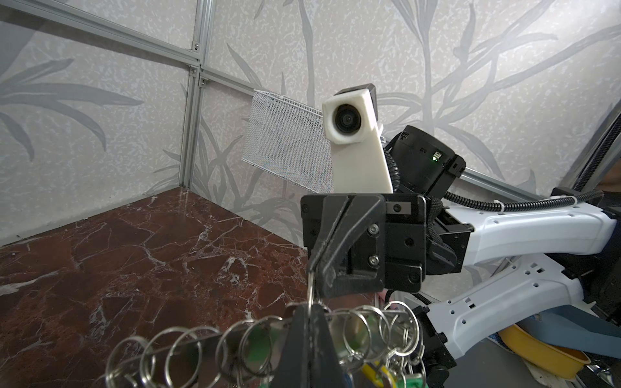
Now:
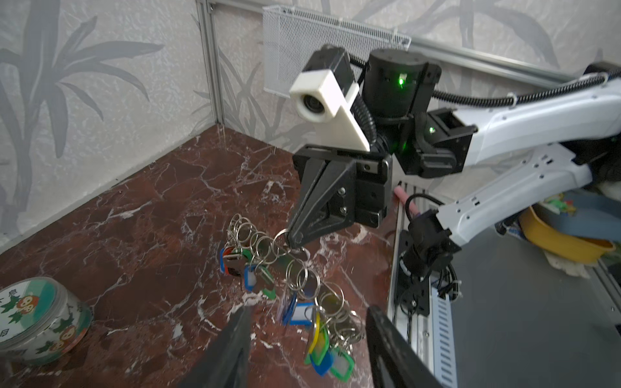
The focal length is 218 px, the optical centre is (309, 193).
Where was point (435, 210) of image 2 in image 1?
[425, 308]
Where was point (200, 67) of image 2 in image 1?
[177, 129]
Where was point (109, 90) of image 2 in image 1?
[56, 129]
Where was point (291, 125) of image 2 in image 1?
[263, 198]
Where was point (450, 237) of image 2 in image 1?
[446, 344]
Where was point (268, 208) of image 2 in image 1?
[223, 291]
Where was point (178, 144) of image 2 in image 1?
[126, 202]
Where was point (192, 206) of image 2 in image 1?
[119, 283]
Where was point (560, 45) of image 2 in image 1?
[502, 162]
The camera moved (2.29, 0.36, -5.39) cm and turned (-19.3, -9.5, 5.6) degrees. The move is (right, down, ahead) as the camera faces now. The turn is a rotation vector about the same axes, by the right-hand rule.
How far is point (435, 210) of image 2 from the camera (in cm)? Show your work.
Same point in image 1: (425, 308)
Lens distortion: small, but non-square pixels can throw off triangulation
Estimated depth ≈ 43.2 cm
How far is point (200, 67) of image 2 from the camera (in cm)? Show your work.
Same point in image 1: (177, 129)
Lens distortion: small, but non-square pixels can throw off triangulation
Estimated depth ≈ 73.2 cm
